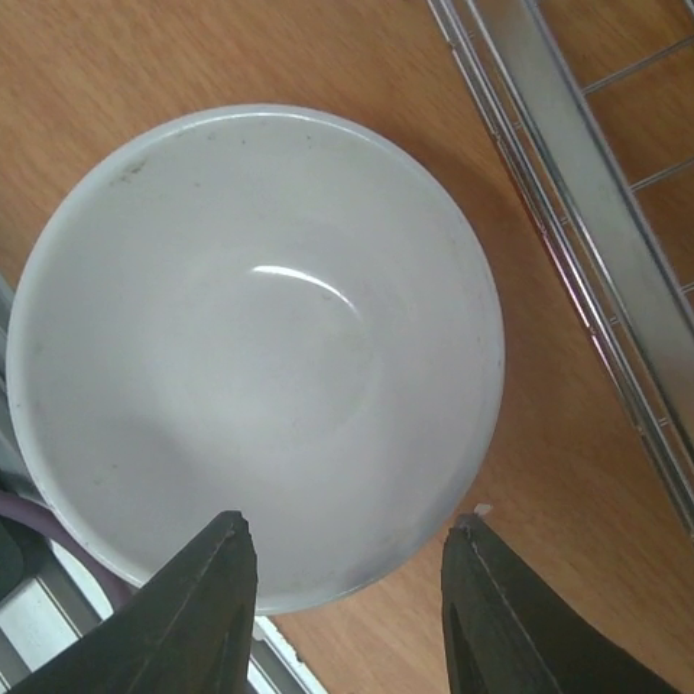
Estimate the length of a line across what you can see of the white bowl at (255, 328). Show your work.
True span ≈ 12.0 cm
Edges: (17, 299), (497, 410)
Apparent span = √((497 - 17)² + (410 - 299)²) = 493 px
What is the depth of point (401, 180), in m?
0.139
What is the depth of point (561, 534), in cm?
17.3
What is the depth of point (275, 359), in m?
0.175
